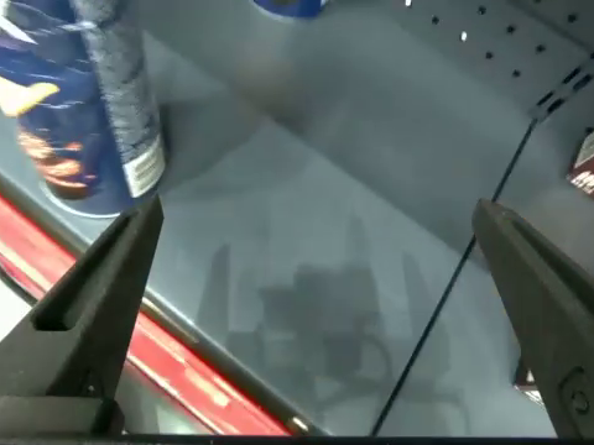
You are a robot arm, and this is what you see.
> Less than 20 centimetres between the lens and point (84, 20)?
Yes.
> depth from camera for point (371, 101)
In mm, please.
291 millimetres.
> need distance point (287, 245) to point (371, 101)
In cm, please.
12.5 centimetres.
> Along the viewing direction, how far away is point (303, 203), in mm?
260 millimetres.
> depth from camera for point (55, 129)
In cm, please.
14.3 centimetres.
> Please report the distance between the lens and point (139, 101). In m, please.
0.157 metres.
